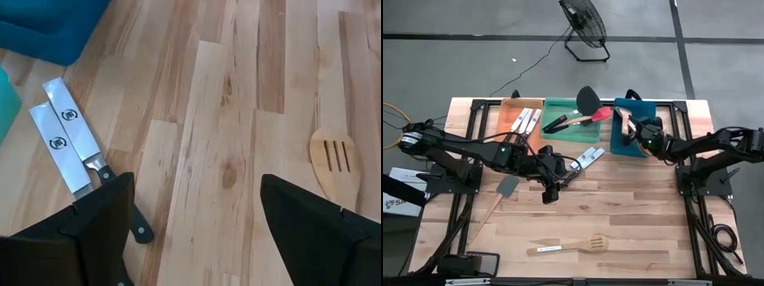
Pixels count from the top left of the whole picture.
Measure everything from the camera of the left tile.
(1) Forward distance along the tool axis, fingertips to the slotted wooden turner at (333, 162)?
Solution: Along the gripper's pointing direction, the slotted wooden turner at (333, 162) lies ahead of the fingertips by 204mm.
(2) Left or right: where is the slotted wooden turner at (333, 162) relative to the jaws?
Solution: To grasp the slotted wooden turner at (333, 162), the jaws have to slide right.
